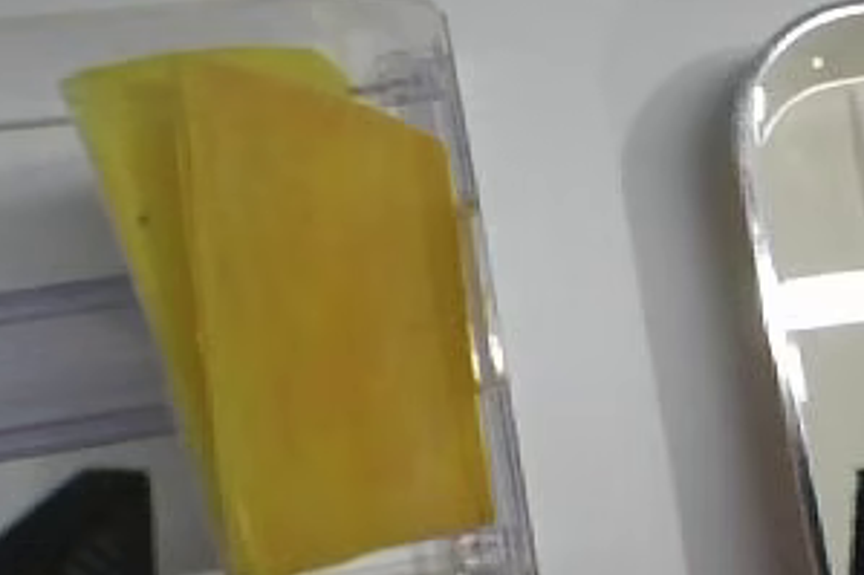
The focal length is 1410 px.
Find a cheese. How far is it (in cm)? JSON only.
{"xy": [327, 327], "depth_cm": 24.2}
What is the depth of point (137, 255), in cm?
22.3
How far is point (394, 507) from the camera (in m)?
0.247
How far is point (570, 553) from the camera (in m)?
0.298
